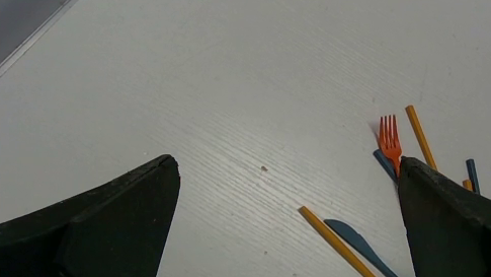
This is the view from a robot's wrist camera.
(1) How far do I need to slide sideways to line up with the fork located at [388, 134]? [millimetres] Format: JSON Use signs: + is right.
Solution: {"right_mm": 102}
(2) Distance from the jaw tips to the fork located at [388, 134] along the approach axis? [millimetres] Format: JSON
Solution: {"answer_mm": 191}
